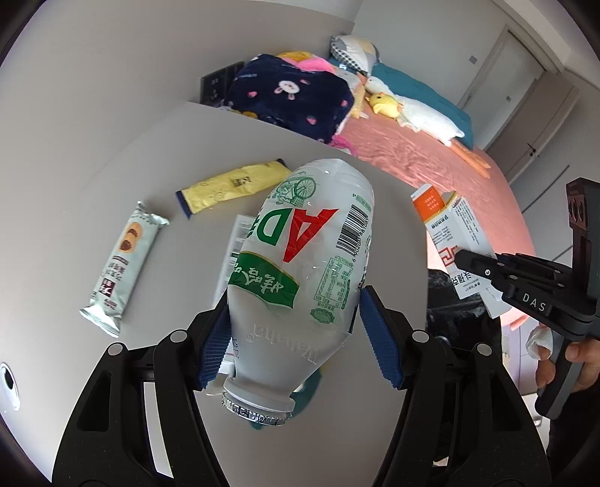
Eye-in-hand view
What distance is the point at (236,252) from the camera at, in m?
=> Around 0.208 metres.
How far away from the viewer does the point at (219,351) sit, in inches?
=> Approximately 3.3 inches.
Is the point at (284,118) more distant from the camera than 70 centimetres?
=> No.
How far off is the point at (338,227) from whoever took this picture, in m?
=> It's about 0.118 metres away.
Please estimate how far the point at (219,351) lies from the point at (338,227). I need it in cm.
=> 8.2 centimetres or so.
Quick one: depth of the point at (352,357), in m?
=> Looks like 0.208 metres.
